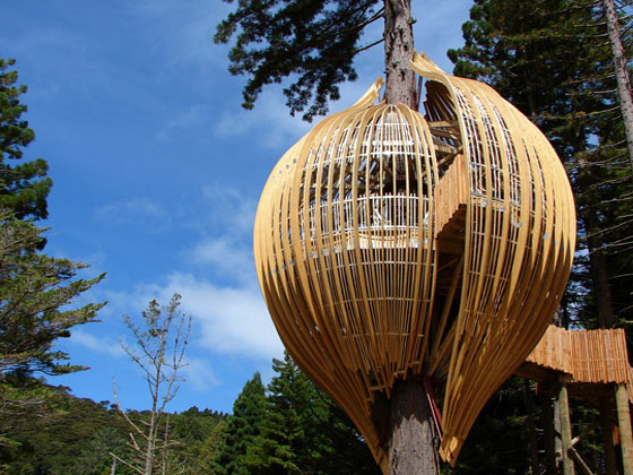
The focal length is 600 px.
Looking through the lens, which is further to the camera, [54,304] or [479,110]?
[54,304]

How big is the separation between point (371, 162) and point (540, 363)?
4.87 meters

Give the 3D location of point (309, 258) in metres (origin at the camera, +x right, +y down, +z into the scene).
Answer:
(-0.07, 0.21, 5.87)

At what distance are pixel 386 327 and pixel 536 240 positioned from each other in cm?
163

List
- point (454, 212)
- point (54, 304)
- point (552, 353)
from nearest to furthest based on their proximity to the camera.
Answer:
point (454, 212) → point (552, 353) → point (54, 304)

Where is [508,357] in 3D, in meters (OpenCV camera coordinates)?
(1.89, 1.19, 5.91)

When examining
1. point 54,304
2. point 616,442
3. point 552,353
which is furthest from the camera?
point 54,304

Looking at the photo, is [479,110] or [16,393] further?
[16,393]

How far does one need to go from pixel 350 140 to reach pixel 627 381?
6.51 meters

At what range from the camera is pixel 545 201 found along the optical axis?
229 inches

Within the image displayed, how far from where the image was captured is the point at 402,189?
7.01 metres

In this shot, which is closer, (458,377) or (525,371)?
(458,377)

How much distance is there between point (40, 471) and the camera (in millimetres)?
53845

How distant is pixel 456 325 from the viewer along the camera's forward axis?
5811 millimetres

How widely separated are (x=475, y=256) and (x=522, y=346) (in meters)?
1.19

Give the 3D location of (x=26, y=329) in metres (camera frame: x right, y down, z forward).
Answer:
(-7.02, 2.23, 14.43)

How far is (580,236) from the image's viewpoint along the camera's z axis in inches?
639

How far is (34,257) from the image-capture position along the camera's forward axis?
1571 centimetres

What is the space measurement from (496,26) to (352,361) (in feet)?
37.7

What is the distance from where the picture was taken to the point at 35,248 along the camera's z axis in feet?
62.2

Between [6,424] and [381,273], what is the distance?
35.6 feet

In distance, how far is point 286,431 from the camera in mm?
24304

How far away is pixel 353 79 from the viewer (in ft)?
37.7
